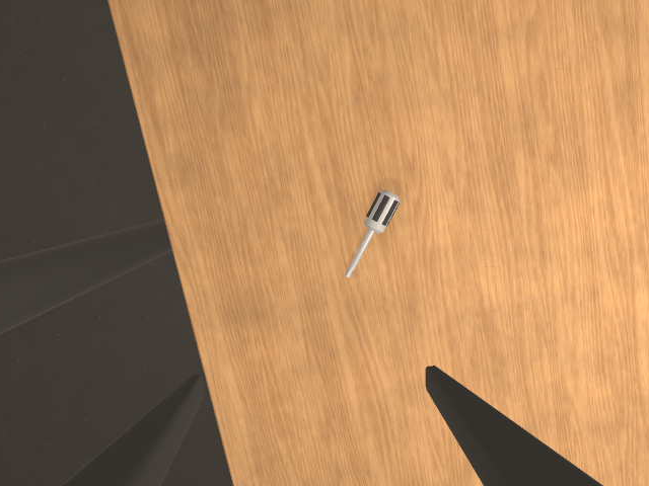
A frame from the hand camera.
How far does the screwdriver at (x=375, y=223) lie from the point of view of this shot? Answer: About 41.6 cm
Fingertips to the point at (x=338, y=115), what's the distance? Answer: About 33.1 cm
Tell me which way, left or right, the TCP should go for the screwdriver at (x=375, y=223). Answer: Right
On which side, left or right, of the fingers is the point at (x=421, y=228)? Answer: Right
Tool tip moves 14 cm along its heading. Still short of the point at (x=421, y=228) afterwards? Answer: Yes
